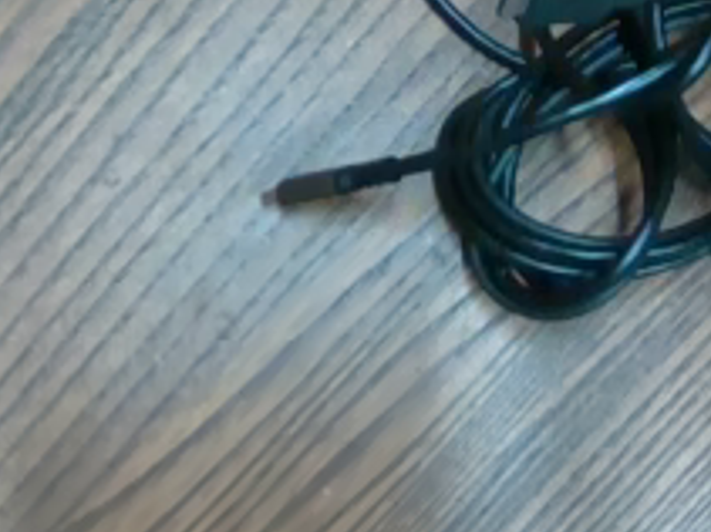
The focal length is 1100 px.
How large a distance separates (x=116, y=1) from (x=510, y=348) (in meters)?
0.14

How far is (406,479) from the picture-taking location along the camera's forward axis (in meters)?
0.30

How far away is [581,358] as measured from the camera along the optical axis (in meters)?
0.30

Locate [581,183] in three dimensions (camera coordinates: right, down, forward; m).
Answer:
(0.064, -0.023, 0.303)

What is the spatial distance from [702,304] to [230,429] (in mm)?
133

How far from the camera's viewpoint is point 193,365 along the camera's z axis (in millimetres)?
298

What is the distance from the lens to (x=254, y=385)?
29.7cm

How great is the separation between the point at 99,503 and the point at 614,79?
6.84 inches

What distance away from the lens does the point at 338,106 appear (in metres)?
0.30

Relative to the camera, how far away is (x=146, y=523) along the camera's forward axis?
29.4cm

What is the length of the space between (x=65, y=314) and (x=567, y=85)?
146 mm

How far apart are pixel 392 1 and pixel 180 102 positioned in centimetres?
6.5

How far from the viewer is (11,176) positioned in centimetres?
30.1

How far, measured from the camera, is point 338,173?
30.0 cm

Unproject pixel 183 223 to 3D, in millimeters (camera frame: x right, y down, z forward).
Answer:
(-45, -12, 301)

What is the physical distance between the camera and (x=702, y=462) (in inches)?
11.72

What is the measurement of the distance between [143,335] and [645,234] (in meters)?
0.14

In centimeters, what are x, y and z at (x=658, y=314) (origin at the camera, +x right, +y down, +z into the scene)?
(8.5, 1.3, 30.1)
